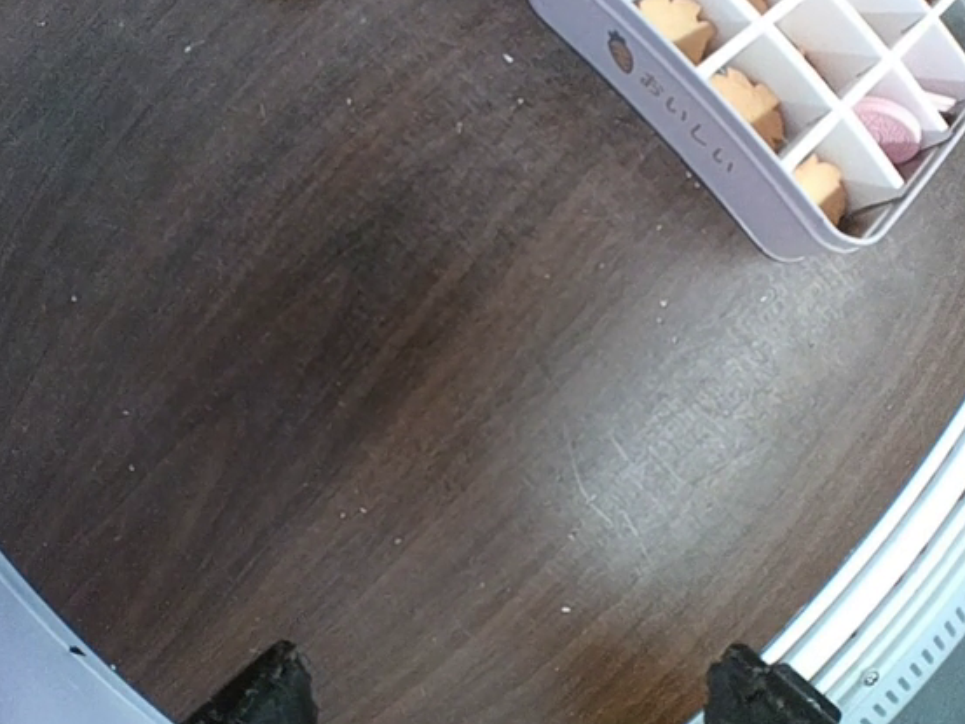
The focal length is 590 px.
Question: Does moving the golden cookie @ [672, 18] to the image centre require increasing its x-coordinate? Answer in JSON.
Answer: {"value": "no"}

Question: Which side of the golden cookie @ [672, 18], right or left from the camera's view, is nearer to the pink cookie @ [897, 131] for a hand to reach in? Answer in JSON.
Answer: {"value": "right"}

